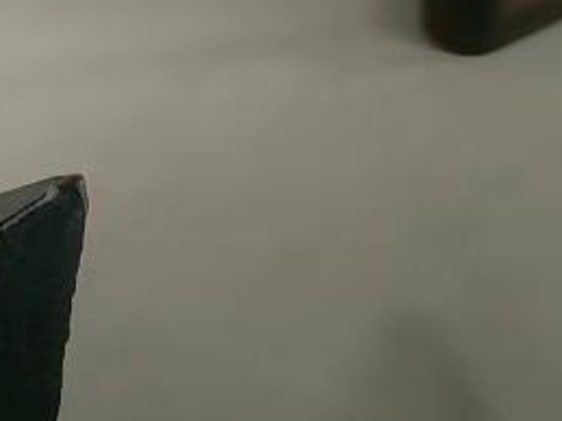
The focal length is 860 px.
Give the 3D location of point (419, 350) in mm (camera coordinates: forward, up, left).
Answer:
(126, -20, -20)

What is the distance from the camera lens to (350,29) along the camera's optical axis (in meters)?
0.191

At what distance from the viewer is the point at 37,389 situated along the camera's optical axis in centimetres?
8.4

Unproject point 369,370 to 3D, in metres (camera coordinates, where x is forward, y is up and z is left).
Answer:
(0.125, -0.022, -0.013)

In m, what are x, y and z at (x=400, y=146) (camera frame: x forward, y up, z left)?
(0.161, 0.012, -0.022)

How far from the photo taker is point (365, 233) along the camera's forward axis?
0.144 metres

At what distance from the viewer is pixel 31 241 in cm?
8.5

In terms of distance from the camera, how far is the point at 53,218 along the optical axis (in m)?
0.091

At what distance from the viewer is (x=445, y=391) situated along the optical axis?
4.75 inches

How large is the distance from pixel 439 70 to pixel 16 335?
0.396 ft

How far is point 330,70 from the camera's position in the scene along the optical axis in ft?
0.590

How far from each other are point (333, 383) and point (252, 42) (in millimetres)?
91

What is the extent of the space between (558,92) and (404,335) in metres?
0.068

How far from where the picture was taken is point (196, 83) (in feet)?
0.591

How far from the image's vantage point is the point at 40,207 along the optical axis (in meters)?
0.088
